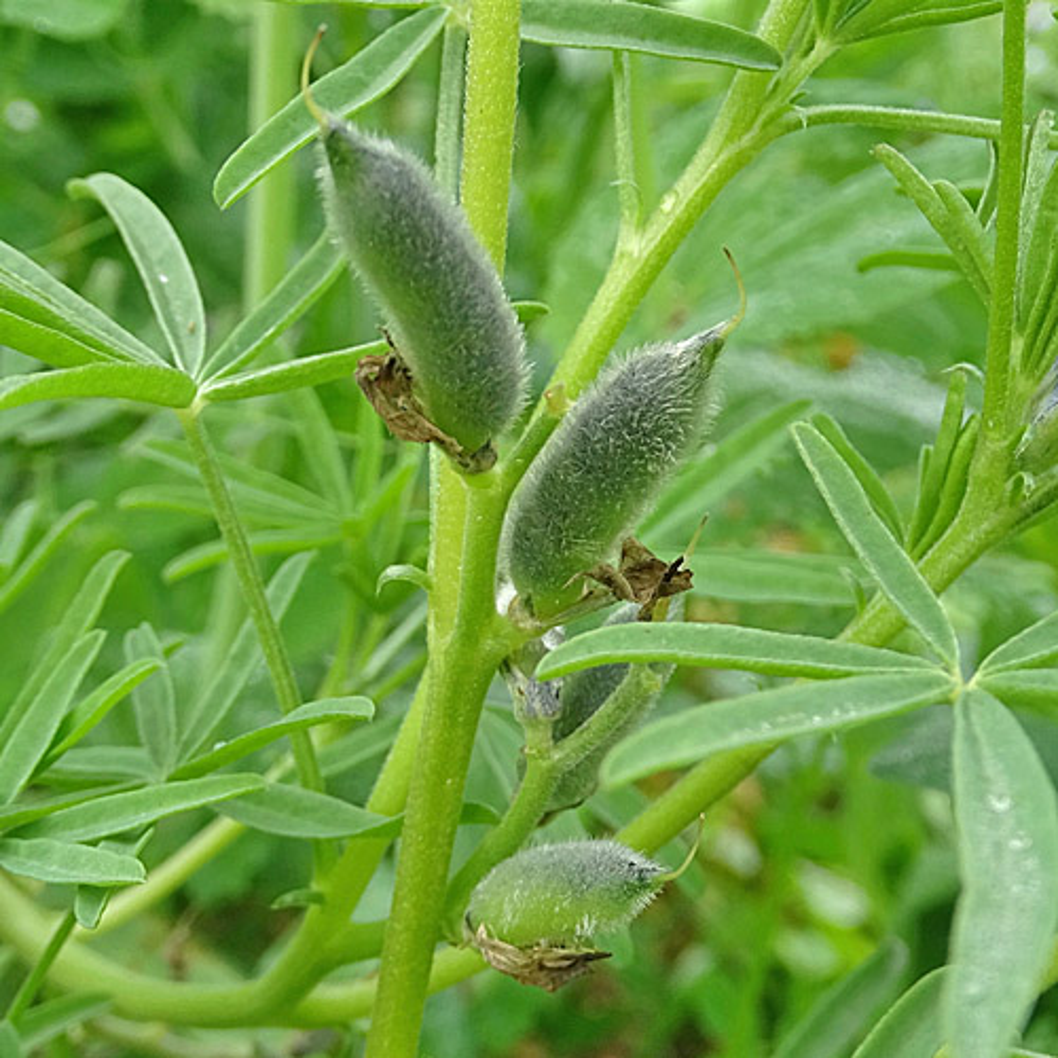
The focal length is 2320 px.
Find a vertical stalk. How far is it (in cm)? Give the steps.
Position in the image: (625, 149)
Endpoints: (621, 51), (627, 244)
Apparent size = √((627 − 621)² + (244 − 51)²) = 193 px
True size ≈ 1.6 cm
Depth = focal length × true size ÷ apparent size = 2320 × 1.6 ÷ 193 = 19.2 cm
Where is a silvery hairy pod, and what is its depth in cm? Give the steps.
Position in the image: (424, 297)
Endpoints: (305, 94), (491, 462)
Apparent size = √((491 − 305)² + (462 − 94)²) = 412 px
True size ≈ 2.9 cm
Depth = focal length × true size ÷ apparent size = 2320 × 2.9 ÷ 412 = 16.3 cm
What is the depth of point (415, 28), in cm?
19.6
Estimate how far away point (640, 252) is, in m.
0.192
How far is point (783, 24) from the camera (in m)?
0.190
